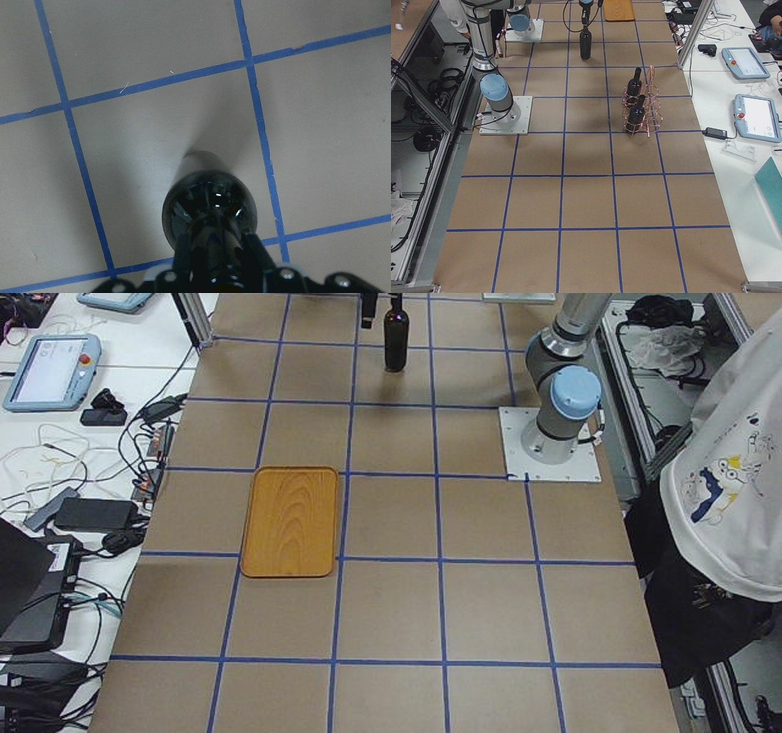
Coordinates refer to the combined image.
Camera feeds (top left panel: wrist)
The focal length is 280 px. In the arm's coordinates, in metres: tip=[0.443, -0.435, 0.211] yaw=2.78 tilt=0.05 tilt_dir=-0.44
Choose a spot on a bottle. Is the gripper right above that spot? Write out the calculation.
Bottle: at (211, 214)
Going straight down, the gripper lands at: (218, 250)
Gap right in the image ≈ -0.004 m
Gap up in the image ≈ 0.009 m
Image right, in the arm's axes = (cos(yaw), sin(yaw)) = (cos(2.78), sin(2.78)) = (-0.935, 0.354)
Image up, in the arm's axes = (-sin(yaw), cos(yaw)) = (-0.354, -0.935)
Move = gap right × image right + gap up × image up = -0.004 × (-0.935, 0.354) + 0.009 × (-0.354, -0.935) = (0.001, -0.010) m
Goal = tip + move = (0.443, -0.435) + (0.001, -0.010) = (0.444, -0.445) m
Length of the move = √(0.001² + (-0.010)²) = 0.010 m
Lined up (within 0.02 m)? 0.010 < 0.02, so yes
